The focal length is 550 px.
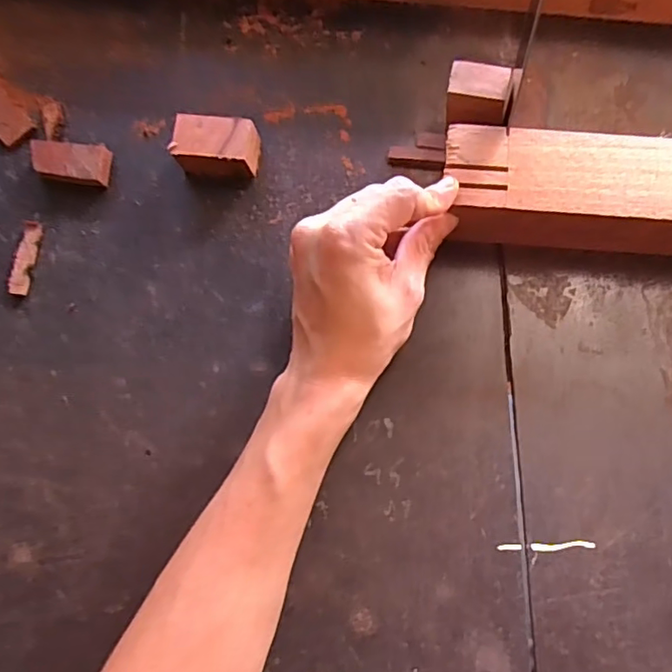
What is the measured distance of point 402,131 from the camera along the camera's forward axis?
0.392 meters

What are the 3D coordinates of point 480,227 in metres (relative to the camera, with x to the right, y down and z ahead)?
(0.090, -0.064, 0.327)

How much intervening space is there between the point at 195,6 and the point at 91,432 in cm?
31.4

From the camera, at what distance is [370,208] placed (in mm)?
290

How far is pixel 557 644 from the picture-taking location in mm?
292

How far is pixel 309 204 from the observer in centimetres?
39.0

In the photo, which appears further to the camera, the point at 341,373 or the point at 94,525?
the point at 94,525

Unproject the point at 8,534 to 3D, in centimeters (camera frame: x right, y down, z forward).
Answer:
(-19.1, 12.2, 35.8)

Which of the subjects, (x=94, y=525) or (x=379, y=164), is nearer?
(x=94, y=525)

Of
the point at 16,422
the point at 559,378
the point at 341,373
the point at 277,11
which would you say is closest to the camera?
the point at 341,373

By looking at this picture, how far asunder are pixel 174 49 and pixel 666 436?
0.431m

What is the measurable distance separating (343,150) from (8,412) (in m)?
0.274

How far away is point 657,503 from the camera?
0.304 meters

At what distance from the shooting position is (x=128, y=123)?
0.424 m

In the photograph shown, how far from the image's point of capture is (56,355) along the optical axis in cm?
38.6

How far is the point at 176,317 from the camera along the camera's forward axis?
38.2 centimetres

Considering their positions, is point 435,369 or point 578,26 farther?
point 578,26

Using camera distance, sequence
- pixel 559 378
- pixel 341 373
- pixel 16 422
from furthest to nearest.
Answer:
pixel 16 422 → pixel 559 378 → pixel 341 373

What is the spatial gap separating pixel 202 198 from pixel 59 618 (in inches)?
10.78

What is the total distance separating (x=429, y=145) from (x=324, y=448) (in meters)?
0.215

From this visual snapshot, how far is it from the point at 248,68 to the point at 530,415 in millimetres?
315

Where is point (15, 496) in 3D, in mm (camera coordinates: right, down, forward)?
(-188, 100, 362)

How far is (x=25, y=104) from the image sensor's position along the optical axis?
1.435 feet
